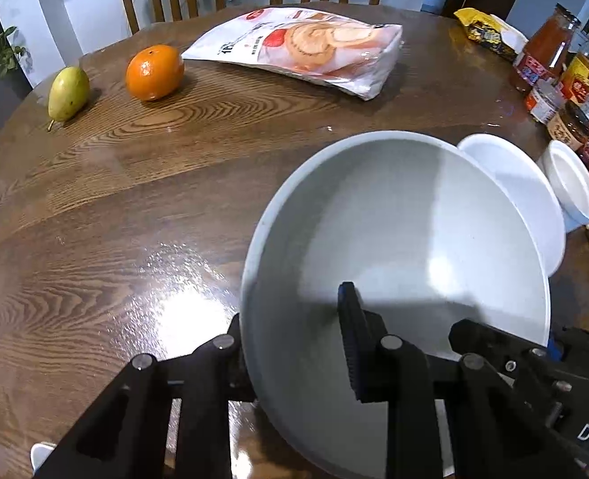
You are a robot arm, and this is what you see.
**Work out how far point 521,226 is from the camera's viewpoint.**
102 mm

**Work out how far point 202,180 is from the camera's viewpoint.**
196 mm

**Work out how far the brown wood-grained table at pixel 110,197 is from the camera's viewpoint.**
189 mm

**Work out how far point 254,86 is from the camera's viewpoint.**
238 mm

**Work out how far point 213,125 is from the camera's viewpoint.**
217 mm

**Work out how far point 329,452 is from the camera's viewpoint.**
69 mm

